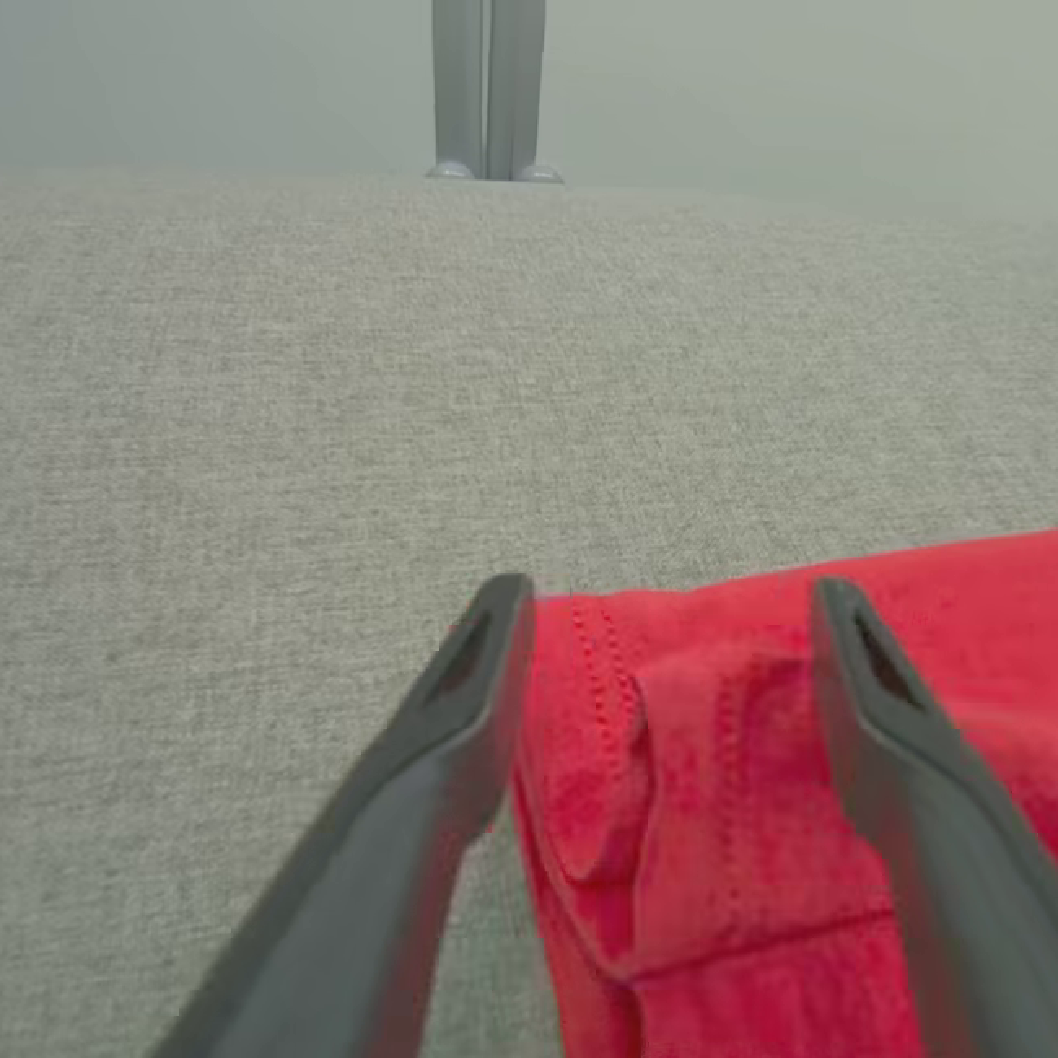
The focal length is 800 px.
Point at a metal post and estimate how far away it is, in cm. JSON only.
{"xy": [484, 82], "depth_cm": 54.7}
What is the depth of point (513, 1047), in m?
0.11
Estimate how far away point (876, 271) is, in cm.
28.4
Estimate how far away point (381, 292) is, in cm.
21.9
